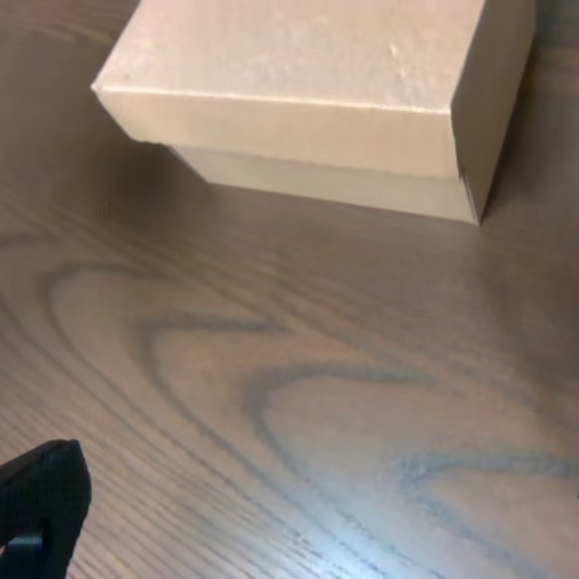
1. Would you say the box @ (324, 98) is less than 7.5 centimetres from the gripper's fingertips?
nope
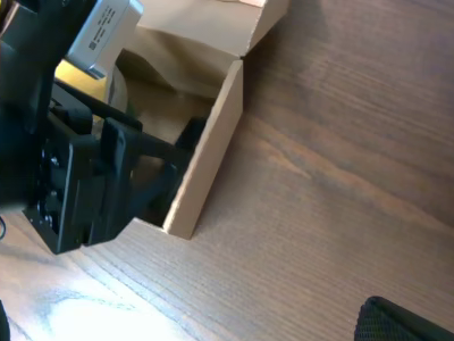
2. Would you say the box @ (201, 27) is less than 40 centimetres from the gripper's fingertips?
yep
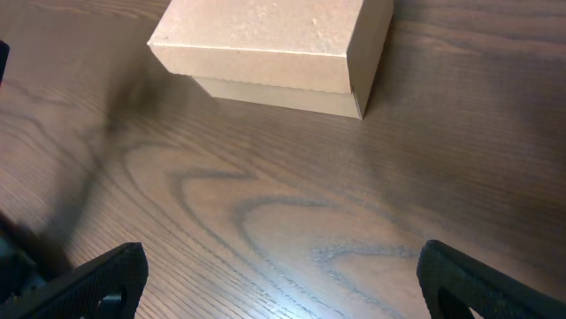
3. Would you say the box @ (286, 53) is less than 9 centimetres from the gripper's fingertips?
nope
